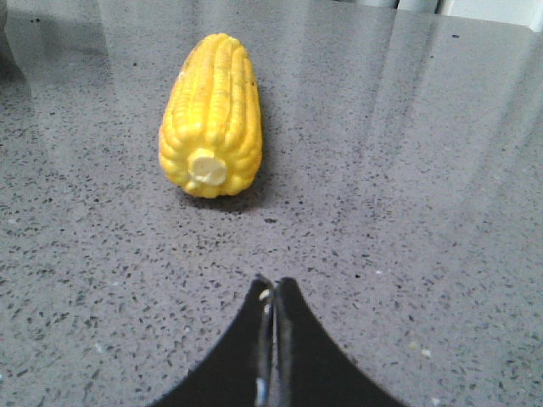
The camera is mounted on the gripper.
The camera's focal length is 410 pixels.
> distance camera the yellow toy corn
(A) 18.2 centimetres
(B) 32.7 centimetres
(A)
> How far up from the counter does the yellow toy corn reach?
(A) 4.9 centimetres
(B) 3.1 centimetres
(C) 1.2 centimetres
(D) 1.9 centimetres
(A)
